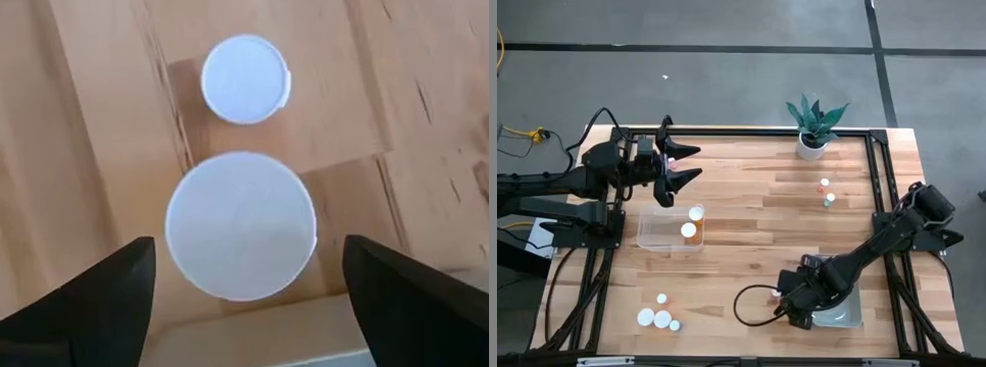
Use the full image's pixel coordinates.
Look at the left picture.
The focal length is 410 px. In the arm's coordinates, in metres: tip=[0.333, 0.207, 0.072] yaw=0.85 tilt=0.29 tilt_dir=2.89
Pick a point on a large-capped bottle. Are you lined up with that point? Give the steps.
Large-capped bottle: pixel (240, 225)
Where the gripper would land: (256, 241)
Error right in the image ≈ -0.005 m
Error up in the image ≈ 0.005 m
Image right, in the arm's axes = (cos(yaw), sin(yaw)) = (cos(0.85), sin(0.85)) = (0.660, 0.751)
Image up, in the arm's axes = (-sin(yaw), cos(yaw)) = (-0.751, 0.660)
Move = error right × image right + error up × image up = -0.005 × (0.660, 0.751) + 0.005 × (-0.751, 0.660) = (-0.007, 0.000) m
Goal = tip + move = (0.333, 0.207) + (-0.007, 0.000) = (0.326, 0.207) m
Length of the move = √((-0.007)² + 0.000²) = 0.007 m
Lined up (within 0.02 m)? 0.007 < 0.02, so yes
